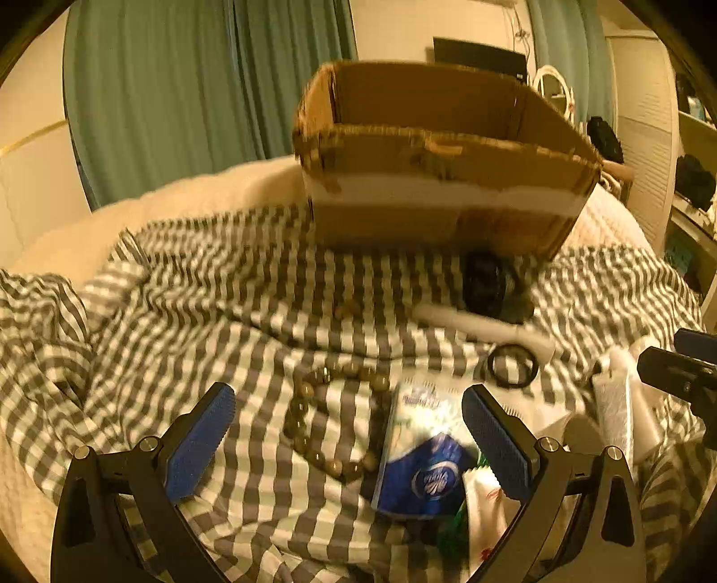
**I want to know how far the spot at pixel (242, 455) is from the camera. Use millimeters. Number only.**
139

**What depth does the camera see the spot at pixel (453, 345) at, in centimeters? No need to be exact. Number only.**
19

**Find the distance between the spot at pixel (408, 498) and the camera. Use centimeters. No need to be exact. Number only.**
10

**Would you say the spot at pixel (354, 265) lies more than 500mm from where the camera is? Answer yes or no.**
No

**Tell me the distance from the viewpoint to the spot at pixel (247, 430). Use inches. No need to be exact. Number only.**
6

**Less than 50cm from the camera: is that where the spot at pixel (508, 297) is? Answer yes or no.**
Yes

